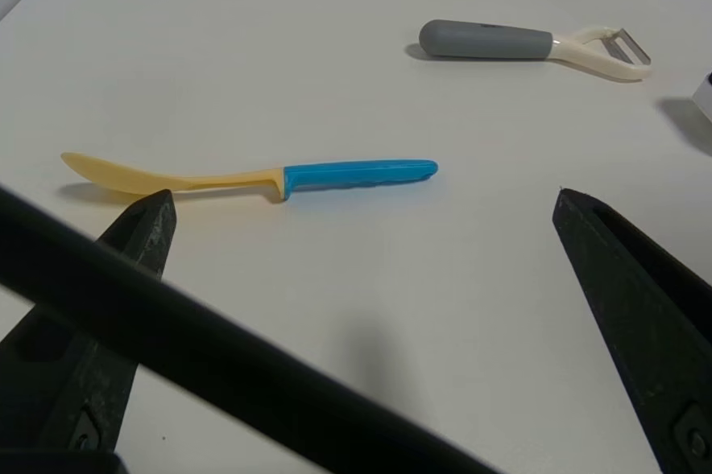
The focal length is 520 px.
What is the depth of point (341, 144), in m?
0.28
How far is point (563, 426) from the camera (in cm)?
17.2
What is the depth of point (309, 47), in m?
0.36
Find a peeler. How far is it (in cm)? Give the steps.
Position in the image: (450, 38)
Edge pixels: (421, 28), (649, 57)
Apparent size = √((649 − 421)² + (57 − 28)²) = 230 px
Real size ≈ 14.6 cm
Depth = focal length × real size / apparent size = 520 × 14.6 / 230 = 33.0 cm
